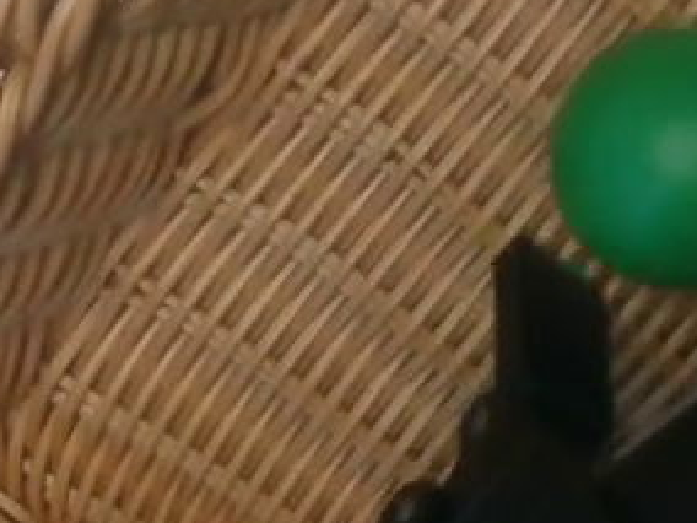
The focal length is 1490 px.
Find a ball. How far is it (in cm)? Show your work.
Position in the image: (683, 155)
Endpoints: (683, 28), (683, 288)
Size in pixels = 288 - 28 = 260 px
Actual size ≈ 4.2 cm
Distance = focal length × actual size / size in pixels = 1490 × 4.2 / 260 = 24.1 cm
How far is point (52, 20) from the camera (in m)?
0.210
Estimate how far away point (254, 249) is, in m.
0.281
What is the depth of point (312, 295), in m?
0.285
